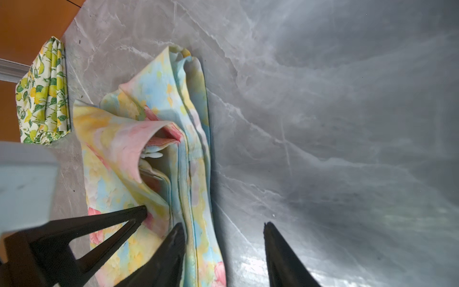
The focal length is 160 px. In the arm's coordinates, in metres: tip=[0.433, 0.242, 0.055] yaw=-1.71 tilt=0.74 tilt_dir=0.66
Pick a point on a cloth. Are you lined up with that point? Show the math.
Cloth: pixel (42, 99)
Where the gripper would land if lowered vertically: (248, 209)
Offset right in the image ≈ -0.403 m
Offset up in the image ≈ 0.127 m
Image right, in the arm's axes = (cos(yaw), sin(yaw)) = (cos(-1.71), sin(-1.71)) = (-0.139, -0.990)
Image up, in the arm's axes = (-sin(yaw), cos(yaw)) = (0.990, -0.139)
Move = offset right × image right + offset up × image up = -0.403 × (-0.139, -0.990) + 0.127 × (0.990, -0.139) = (0.182, 0.381) m
Goal = tip + move = (0.433, 0.242) + (0.182, 0.381) = (0.615, 0.623) m
Length of the move = √(0.182² + 0.381²) = 0.422 m
Lined up (within 0.02 m)? 0.422 ≥ 0.02, so no
